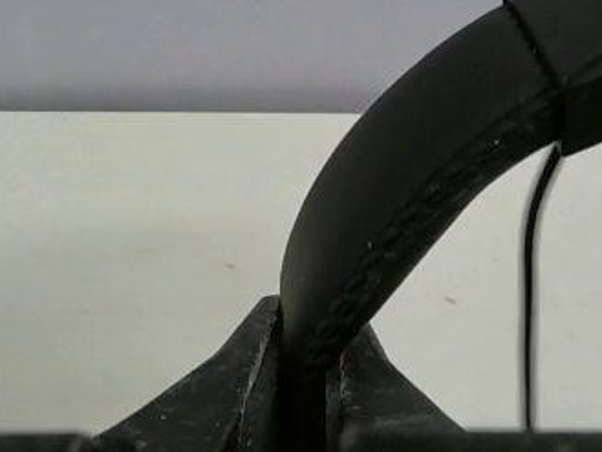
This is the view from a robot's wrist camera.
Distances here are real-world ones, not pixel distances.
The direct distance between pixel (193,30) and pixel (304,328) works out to 566 mm.
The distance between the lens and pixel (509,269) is 699 mm.
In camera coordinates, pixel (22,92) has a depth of 664 mm.
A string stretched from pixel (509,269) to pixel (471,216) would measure 66 mm.
